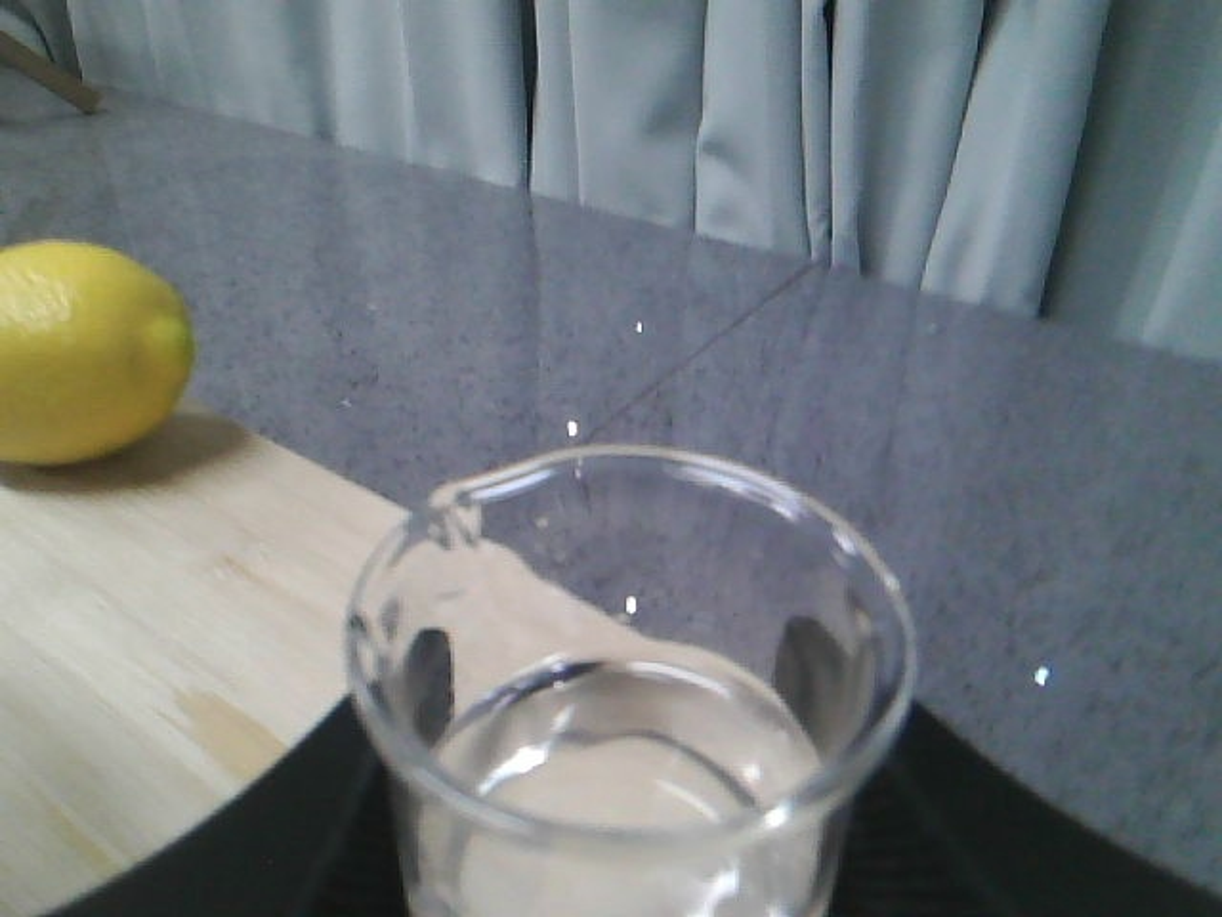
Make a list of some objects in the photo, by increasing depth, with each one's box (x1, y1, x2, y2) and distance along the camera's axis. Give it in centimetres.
light wooden board: [0, 405, 401, 915], 24.5 cm
yellow lemon: [0, 241, 195, 464], 26.5 cm
gray curtain: [67, 0, 1222, 355], 45.2 cm

